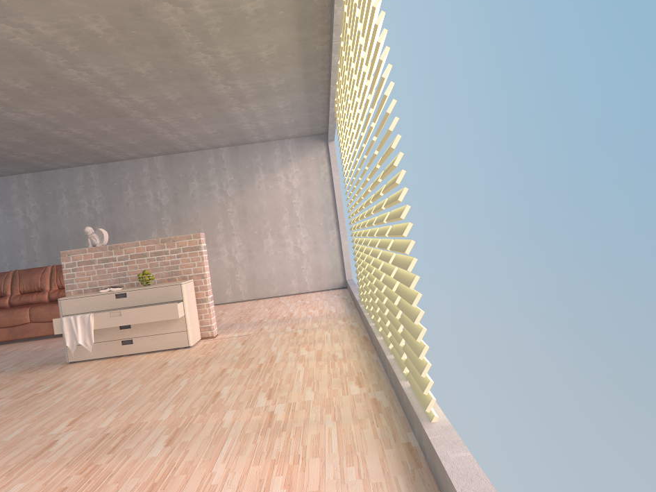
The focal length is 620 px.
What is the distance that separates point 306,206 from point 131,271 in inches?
161

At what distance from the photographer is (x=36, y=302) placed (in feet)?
28.2

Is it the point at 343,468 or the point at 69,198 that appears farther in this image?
the point at 69,198

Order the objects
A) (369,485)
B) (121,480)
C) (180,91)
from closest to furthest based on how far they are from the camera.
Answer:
(369,485) → (121,480) → (180,91)

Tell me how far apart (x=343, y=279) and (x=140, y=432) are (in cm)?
680

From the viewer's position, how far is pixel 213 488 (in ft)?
7.40

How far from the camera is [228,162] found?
9746 mm

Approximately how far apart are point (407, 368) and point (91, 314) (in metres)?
3.55

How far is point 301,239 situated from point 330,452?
7377 millimetres

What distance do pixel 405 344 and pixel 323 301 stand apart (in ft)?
18.1

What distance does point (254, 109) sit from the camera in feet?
23.9

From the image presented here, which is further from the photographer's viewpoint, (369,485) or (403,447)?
(403,447)

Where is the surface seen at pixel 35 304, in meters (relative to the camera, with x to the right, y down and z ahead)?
(-4.02, 0.80, 8.44)

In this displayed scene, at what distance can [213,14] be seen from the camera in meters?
4.21

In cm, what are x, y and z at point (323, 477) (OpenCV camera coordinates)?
(-2, 83, 223)

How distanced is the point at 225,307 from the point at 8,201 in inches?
154

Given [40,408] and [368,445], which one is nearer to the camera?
[368,445]

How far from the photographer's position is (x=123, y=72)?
522 cm

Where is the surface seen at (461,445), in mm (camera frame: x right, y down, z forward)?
(428, 639, 1977)

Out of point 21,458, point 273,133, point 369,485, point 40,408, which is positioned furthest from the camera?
point 273,133

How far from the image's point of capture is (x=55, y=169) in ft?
31.9

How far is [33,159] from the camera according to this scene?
8.60 metres

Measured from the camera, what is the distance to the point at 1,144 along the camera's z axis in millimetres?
7395
